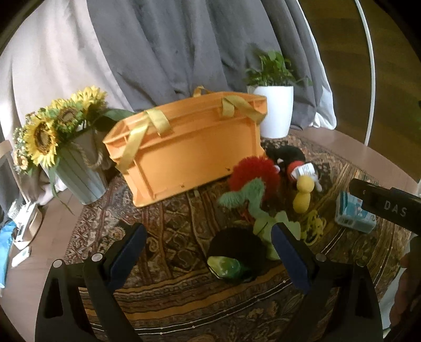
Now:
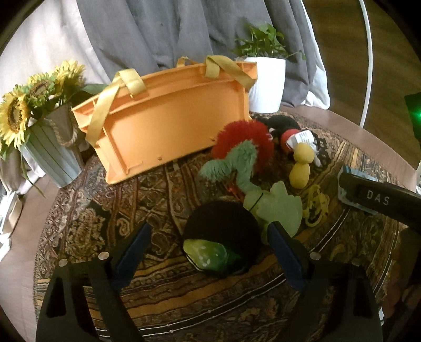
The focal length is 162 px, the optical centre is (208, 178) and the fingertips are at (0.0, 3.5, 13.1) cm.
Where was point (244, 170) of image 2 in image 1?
[254, 201]
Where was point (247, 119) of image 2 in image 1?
[258, 155]
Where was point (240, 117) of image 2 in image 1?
[253, 150]
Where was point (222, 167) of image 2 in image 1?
[237, 198]
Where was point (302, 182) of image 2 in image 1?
[304, 208]
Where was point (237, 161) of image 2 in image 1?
[249, 194]
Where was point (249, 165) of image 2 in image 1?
[259, 197]
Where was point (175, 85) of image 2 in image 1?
[196, 123]
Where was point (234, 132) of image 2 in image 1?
[247, 167]
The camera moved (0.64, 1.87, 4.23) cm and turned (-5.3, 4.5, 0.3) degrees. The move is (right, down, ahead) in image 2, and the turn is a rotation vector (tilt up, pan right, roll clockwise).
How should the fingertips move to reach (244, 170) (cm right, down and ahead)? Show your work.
In image 1: (254, 201)
Lens distortion: too large to triangulate
Depth by eye ≈ 16.3 cm
Right of the camera = (x - centre x) × depth / focal length = (244 - 208) × 16.3 / 162 = 3.6 cm
Down from the camera = (y - centre y) × depth / focal length = (170 - 178) × 16.3 / 162 = -0.8 cm
Offset = (right, down, depth) - fingertips = (3.6, -0.8, 16.3) - (0.0, 3.5, 13.1) = (3.6, -4.3, 3.2) cm
Is that point where the fingertips would close? no
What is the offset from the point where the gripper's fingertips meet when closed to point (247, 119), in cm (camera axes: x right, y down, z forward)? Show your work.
In image 1: (258, 155)
Lens distortion: too large to triangulate
Depth by eye ≈ 27.8 cm
Right of the camera ≈ 7.1 cm
Down from the camera ≈ -10.8 cm
Offset = (right, down, depth) - fingertips = (7.1, -10.8, 27.8) - (0.0, 3.5, 13.1) = (7.1, -14.3, 14.7) cm
Is that point where the fingertips would close? no
